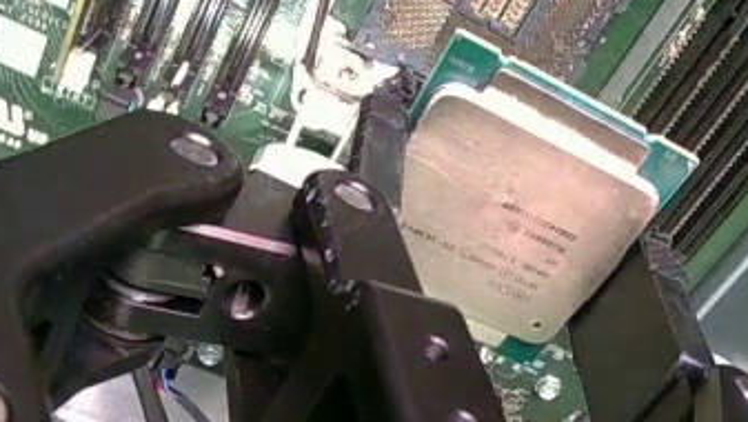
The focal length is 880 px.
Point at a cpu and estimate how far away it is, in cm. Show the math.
Position in the image: (529, 205)
Opposite edges: (407, 142), (620, 261)
Apparent size = √((620 - 407)² + (261 - 142)²) = 244 px
Physical size ≈ 4.3 cm
Depth = focal length · physical size / apparent size = 880 · 4.3 / 244 = 15.5 cm
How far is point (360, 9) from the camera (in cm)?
19.8
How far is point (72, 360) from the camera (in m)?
0.101
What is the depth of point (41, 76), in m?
0.210
